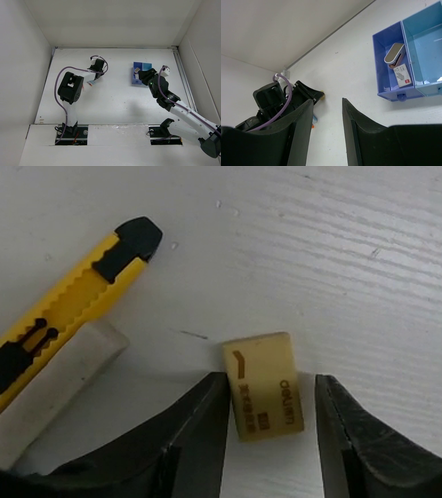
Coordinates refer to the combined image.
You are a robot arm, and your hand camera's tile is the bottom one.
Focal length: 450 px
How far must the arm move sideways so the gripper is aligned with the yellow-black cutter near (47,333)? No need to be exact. left 0.07 m
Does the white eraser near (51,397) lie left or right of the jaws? left
